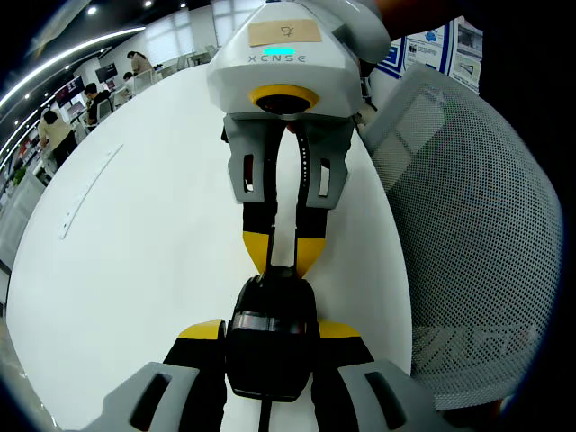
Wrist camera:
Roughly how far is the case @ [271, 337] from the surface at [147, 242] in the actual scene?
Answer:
approximately 8.3 in
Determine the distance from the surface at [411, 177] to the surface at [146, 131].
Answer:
approximately 24.7 in
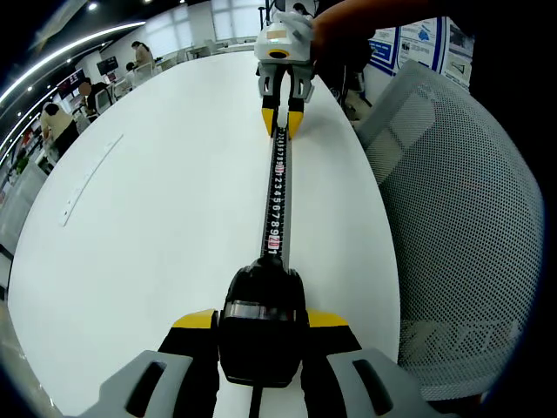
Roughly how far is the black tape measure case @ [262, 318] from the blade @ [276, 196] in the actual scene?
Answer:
approximately 6.4 in
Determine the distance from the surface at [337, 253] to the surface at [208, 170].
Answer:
approximately 8.2 in
